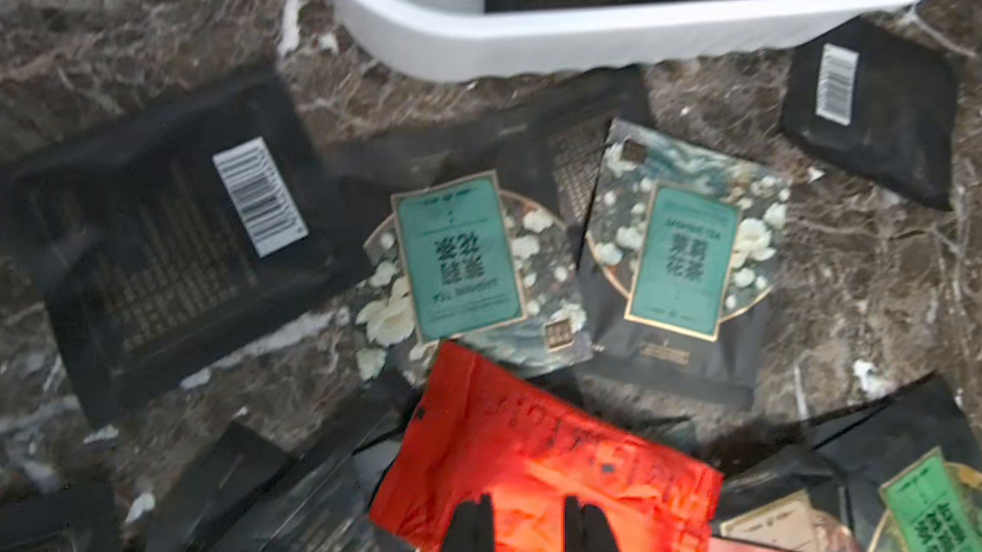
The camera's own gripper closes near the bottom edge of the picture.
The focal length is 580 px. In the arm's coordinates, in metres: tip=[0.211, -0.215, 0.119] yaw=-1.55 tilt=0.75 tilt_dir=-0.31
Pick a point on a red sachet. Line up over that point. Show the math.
Red sachet: pixel (494, 437)
Spot straight below the gripper: (462, 444)
Offset right in the image ≈ 0.009 m
Offset up in the image ≈ 0.002 m
Image right, in the arm's axes = (cos(yaw), sin(yaw)) = (cos(-1.55), sin(-1.55)) = (0.021, -1.000)
Image up, in the arm's axes = (-sin(yaw), cos(yaw)) = (1.000, 0.021)
Move = offset right × image right + offset up × image up = 0.009 × (0.021, -1.000) + 0.002 × (1.000, 0.021) = (0.002, -0.009) m
New position = tip + move = (0.211, -0.215) + (0.002, -0.009) = (0.213, -0.224) m
Distance to move = √(0.002² + (-0.009)²) = 0.009 m
Lined up before the move (within 0.02 m)? 0.009 < 0.02, so yes
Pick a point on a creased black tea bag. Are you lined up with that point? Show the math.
Creased black tea bag: pixel (172, 222)
Spot straight below the gripper: (462, 444)
Offset right in the image ≈ -0.091 m
Offset up in the image ≈ 0.064 m
Image right, in the arm's axes = (cos(yaw), sin(yaw)) = (cos(-1.55), sin(-1.55)) = (0.021, -1.000)
Image up, in the arm's axes = (-sin(yaw), cos(yaw)) = (1.000, 0.021)
Move = offset right × image right + offset up × image up = -0.091 × (0.021, -1.000) + 0.064 × (1.000, 0.021) = (0.062, 0.092) m
New position = tip + move = (0.211, -0.215) + (0.062, 0.092) = (0.273, -0.123) m
Distance to move = √(0.062² + 0.092²) = 0.111 m
Lined up (within 0.02 m)? 0.111 ≥ 0.02, so no
